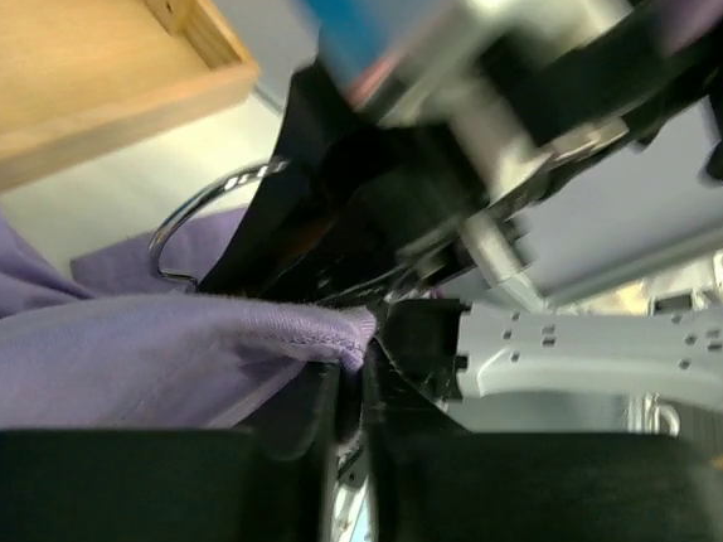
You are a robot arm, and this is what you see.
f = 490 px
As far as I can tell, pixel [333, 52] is 4.5 inches from the camera.
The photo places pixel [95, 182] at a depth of 16.7 inches.
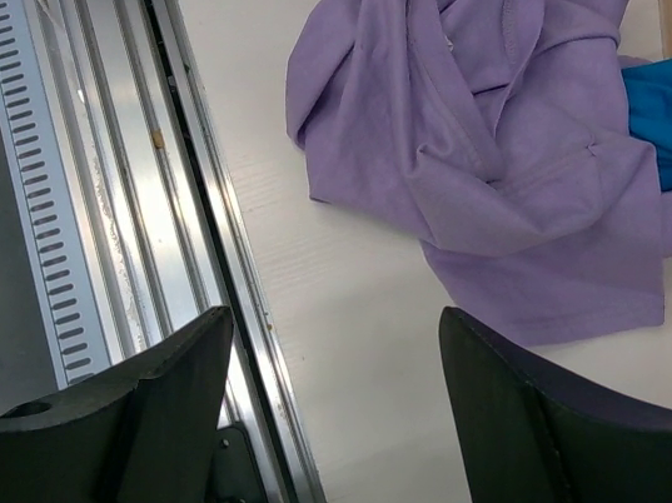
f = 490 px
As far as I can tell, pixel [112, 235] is 14.3 inches from the camera.
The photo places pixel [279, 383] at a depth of 13.6 inches.
